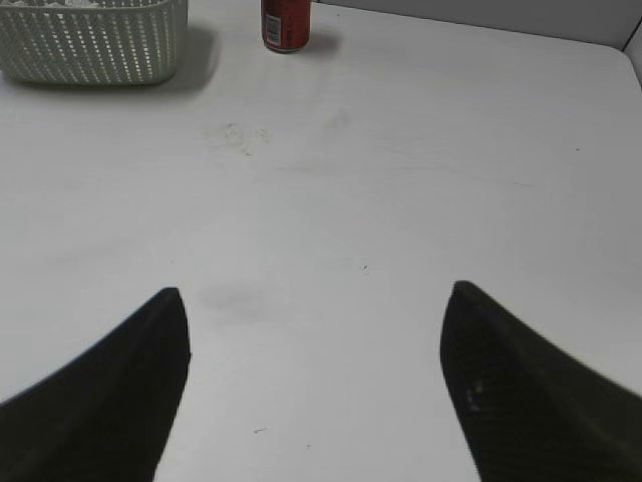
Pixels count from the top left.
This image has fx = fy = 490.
From the jaws, how far left or right is the basket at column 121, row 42? Tell me briefly.
Best guess: 17.5 centimeters to the left.
